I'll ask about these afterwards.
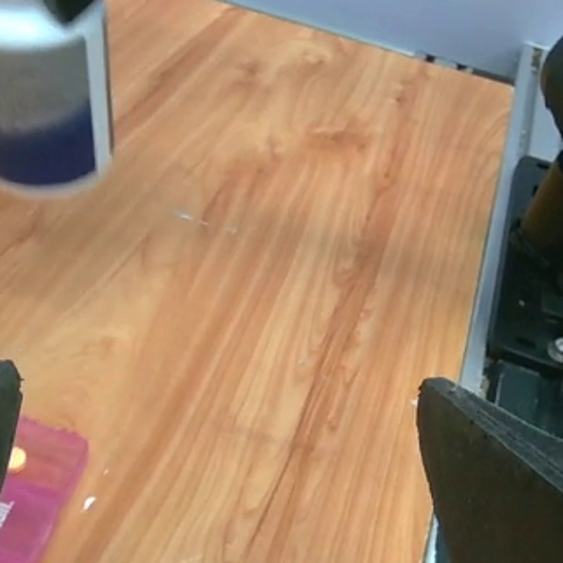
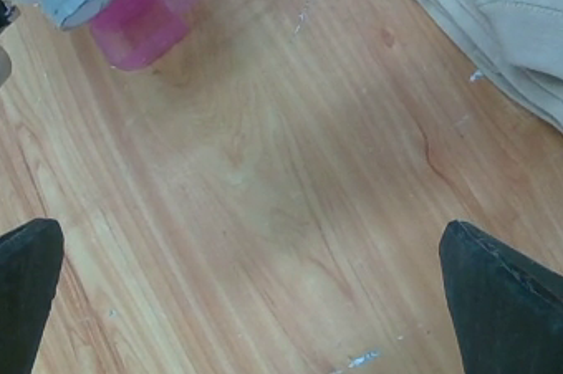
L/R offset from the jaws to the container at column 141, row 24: 62 millimeters to the left
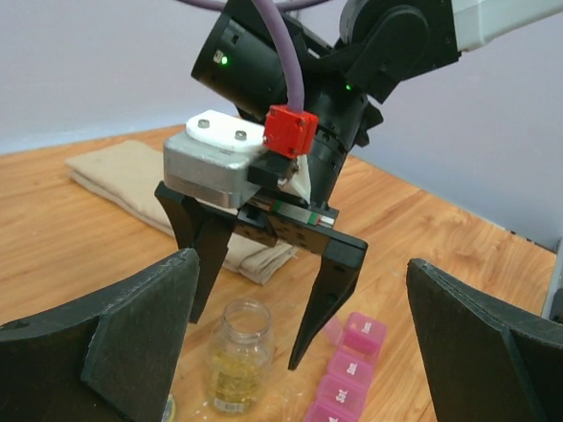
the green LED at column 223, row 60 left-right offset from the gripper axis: 52 millimeters to the left
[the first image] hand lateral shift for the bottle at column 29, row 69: 61 millimeters to the left
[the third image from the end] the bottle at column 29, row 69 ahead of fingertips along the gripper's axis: 107 millimeters
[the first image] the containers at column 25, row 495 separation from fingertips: 143 millimeters
